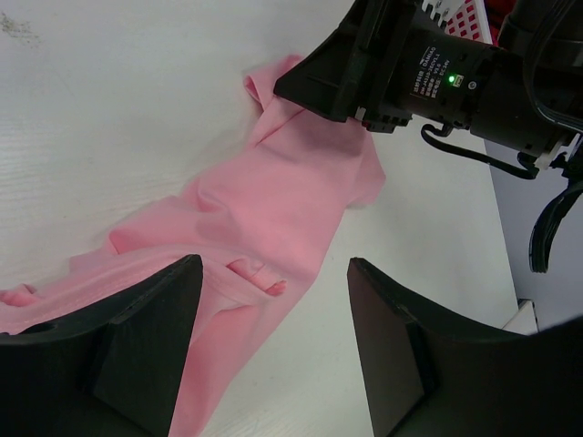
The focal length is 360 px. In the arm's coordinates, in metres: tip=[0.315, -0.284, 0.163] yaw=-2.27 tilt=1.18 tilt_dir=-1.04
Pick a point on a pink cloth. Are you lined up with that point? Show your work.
Pink cloth: pixel (260, 216)
Spot straight below the gripper: (210, 269)
Error right in the image ≈ 0.070 m
Error up in the image ≈ 0.047 m
Image right, in the arm's axes = (cos(yaw), sin(yaw)) = (cos(-2.27), sin(-2.27)) = (-0.644, -0.765)
Image up, in the arm's axes = (-sin(yaw), cos(yaw)) = (0.765, -0.644)
Move = error right × image right + error up × image up = 0.070 × (-0.644, -0.765) + 0.047 × (0.765, -0.644) = (-0.009, -0.084) m
New position = tip + move = (0.315, -0.284) + (-0.009, -0.084) = (0.306, -0.368) m
Distance to move = √((-0.009)² + (-0.084)²) = 0.084 m
Lined up (within 0.02 m)? 0.084 ≥ 0.02, so no
